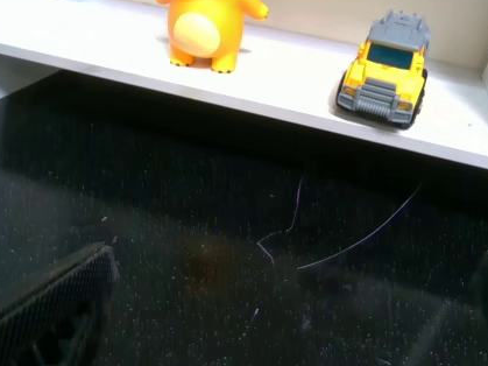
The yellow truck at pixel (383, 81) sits 27 cm from the camera.
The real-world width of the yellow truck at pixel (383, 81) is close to 5 cm.
